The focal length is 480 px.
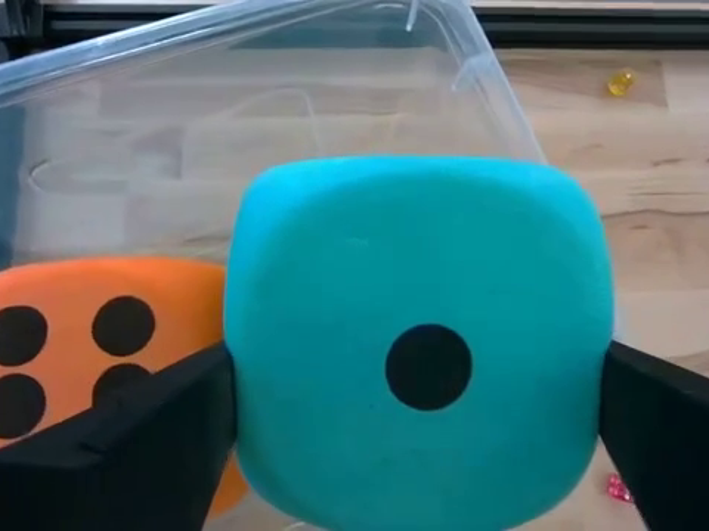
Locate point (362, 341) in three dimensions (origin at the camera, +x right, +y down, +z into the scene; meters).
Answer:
(0.002, 0.015, 0.093)

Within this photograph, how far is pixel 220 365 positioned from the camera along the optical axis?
9.0cm

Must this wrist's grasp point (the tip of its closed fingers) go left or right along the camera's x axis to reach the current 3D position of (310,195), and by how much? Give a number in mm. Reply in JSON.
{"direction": "left", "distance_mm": 23}

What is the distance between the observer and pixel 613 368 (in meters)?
0.090

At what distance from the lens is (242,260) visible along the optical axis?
9.4 centimetres

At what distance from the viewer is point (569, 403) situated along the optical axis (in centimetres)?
9.3

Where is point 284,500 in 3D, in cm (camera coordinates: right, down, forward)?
(-1.4, 4.7, 9.6)

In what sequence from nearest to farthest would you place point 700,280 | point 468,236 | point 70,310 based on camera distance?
point 468,236 < point 70,310 < point 700,280

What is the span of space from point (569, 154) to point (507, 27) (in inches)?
4.00

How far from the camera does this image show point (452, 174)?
0.301 ft

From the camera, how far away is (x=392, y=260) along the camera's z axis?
0.092 meters

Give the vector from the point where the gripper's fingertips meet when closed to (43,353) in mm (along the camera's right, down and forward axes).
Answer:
(-99, 4, 24)

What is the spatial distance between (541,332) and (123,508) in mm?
75

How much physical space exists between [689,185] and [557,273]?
316 mm

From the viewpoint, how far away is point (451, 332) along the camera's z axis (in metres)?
0.093

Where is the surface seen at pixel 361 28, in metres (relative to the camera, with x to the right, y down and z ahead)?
(0.005, -0.167, 0.338)

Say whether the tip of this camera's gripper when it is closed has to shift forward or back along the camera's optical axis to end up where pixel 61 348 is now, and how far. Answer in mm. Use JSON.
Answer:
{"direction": "forward", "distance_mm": 24}

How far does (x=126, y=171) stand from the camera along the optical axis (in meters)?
0.318

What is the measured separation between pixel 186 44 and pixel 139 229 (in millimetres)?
134

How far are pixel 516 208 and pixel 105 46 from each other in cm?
34.1

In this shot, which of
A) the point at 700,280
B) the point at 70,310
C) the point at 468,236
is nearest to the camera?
the point at 468,236

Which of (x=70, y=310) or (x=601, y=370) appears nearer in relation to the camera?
(x=601, y=370)

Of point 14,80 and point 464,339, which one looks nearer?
point 464,339

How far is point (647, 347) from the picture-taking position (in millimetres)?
304

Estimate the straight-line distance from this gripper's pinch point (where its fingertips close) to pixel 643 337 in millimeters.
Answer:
265

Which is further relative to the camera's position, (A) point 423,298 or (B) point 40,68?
(B) point 40,68

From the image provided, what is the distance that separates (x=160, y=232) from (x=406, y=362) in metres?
0.258
